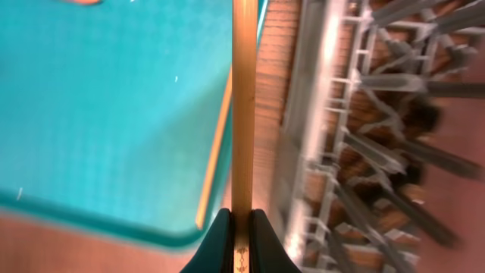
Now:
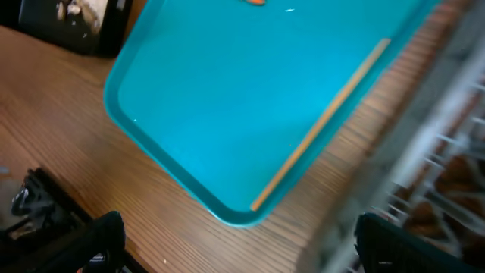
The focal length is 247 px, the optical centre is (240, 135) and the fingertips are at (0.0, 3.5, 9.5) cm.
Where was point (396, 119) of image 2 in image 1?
[291, 77]
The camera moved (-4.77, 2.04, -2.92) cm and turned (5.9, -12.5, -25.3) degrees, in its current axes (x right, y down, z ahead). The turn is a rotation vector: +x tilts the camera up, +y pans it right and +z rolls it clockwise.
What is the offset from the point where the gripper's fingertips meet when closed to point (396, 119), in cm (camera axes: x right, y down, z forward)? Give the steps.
Match in image 1: (291, 77)
Lens distortion: small, but there's too little parallax to triangulate reliably
Depth ~ 25.0 cm
Right of the camera ~ 16.0 cm
Down from the camera ~ -1.7 cm
From the fingertips = (right, down, depth) - fingertips = (16.0, -1.7, 25.0) - (0.0, 3.5, 9.5) = (16.0, -5.2, 15.5) cm
Would the fingertips close on that exact spot? no
